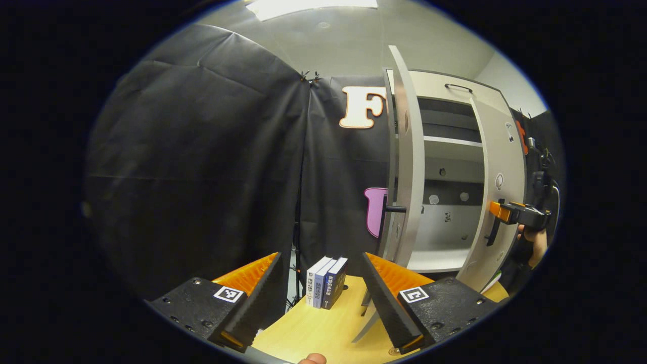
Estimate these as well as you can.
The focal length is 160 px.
[request] depth of the white cabinet at (444,151)
[metres]
[reply] 0.46 m
[request] Am I right that pixel (339,75) is closer to the camera than pixel (204,164), or not?
[reply] No
[request] Length of the straight line joining the white cabinet at (444,151) and pixel (339,75)? [metres]
[reply] 0.75 m
[request] What distance separates pixel (308,131) from the camera? [metres]
[reply] 0.82 m
[request] Find out if pixel (334,201) is farther than 1 m from the camera
[reply] No
[request] I want to know how far pixel (375,93) is from the camera. [metres]
[reply] 0.66 m
[request] Quick one: depth of pixel (373,242)? [metres]
[reply] 0.71 m
